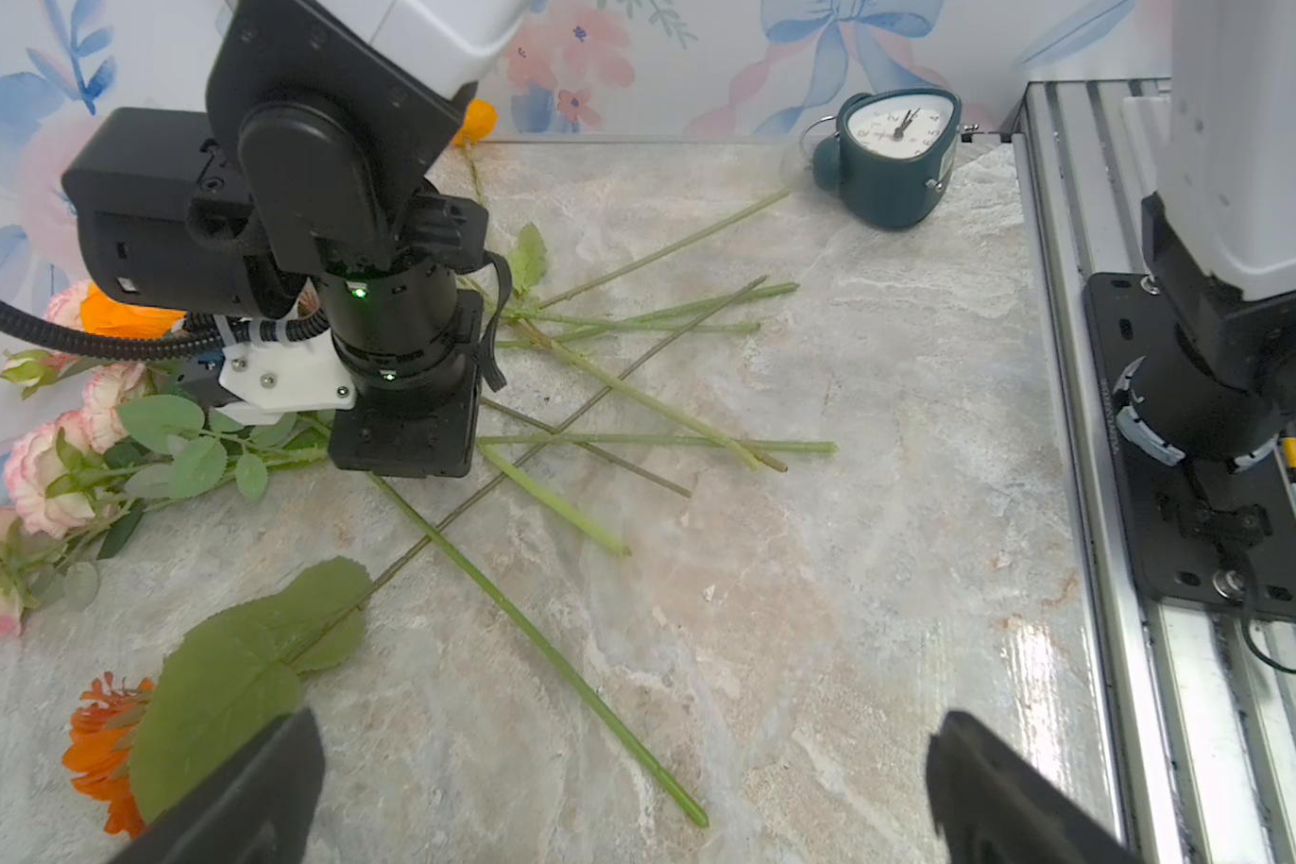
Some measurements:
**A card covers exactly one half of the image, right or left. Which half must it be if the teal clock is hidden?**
right

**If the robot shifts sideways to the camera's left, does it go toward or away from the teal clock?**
away from

